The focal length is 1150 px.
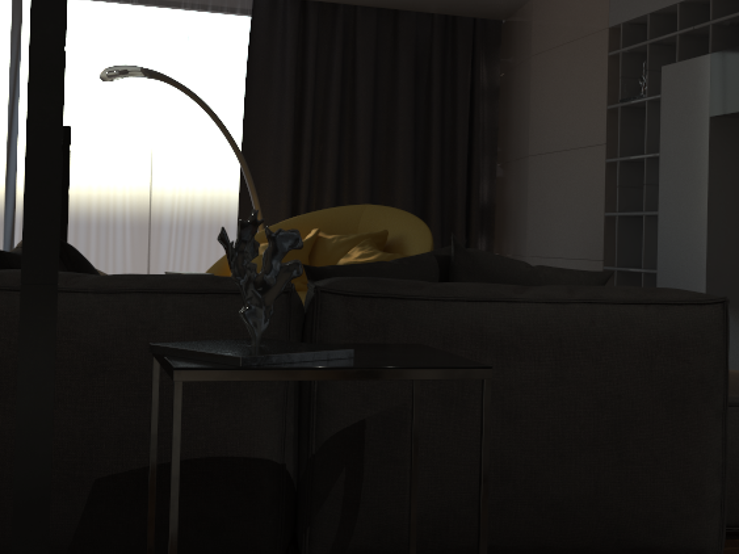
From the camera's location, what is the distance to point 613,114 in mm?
6856

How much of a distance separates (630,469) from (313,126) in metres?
6.05

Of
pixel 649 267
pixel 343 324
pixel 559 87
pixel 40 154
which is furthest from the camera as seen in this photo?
pixel 559 87

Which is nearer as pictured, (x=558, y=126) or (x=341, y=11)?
(x=558, y=126)

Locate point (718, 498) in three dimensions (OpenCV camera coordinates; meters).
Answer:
(0.85, 0.54, 2.85)

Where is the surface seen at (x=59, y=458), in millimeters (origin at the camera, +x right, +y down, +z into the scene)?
(-700, 409, 2650)

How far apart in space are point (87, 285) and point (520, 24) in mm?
6119

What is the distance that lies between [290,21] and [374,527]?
6110 millimetres

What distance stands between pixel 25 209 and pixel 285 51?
6.21 m

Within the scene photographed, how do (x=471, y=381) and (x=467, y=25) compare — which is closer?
(x=471, y=381)

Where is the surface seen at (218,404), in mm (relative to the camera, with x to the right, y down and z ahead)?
(-350, 295, 2702)

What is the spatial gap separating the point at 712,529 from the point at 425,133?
6268 millimetres

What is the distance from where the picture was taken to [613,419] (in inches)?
109

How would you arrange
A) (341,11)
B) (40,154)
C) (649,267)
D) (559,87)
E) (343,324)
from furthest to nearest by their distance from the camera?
(341,11)
(559,87)
(649,267)
(343,324)
(40,154)

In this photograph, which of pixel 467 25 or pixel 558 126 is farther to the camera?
pixel 467 25

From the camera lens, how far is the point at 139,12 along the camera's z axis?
835 cm

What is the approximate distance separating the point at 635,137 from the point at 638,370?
4.15m

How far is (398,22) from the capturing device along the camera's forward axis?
28.3 ft

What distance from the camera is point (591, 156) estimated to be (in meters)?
7.03

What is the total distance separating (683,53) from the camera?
606 cm

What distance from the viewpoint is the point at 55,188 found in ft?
7.63

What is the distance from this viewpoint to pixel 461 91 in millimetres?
8802

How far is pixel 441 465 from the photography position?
2.74m
